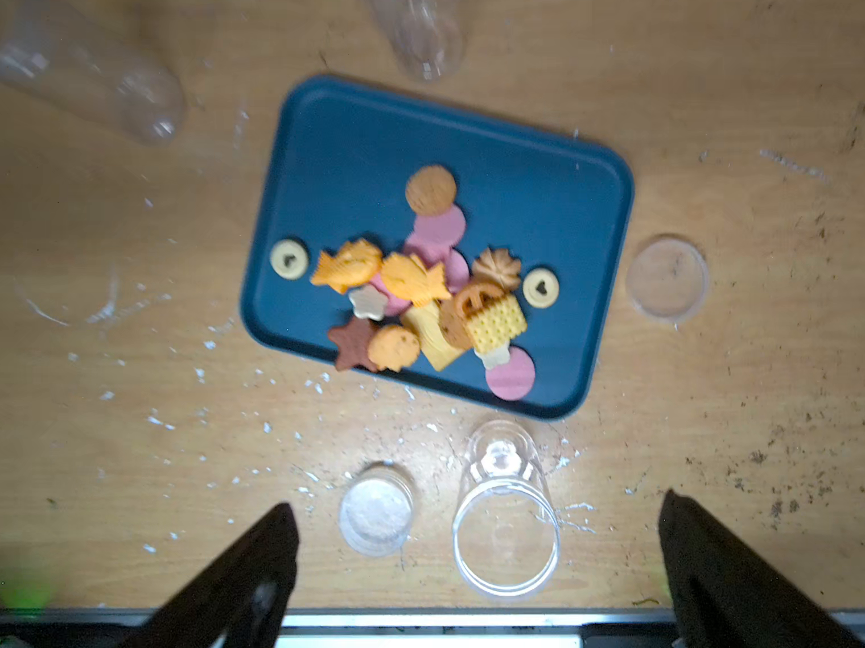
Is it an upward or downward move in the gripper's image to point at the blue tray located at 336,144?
up
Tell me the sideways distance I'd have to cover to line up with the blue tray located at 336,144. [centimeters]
left by 12.6
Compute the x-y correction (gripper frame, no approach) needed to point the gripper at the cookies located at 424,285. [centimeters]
left by 4.4, down by 3.9
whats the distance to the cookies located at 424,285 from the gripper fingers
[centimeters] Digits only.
23.1
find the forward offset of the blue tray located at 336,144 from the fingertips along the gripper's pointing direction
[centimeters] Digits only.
29.5
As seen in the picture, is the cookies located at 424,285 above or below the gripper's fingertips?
above
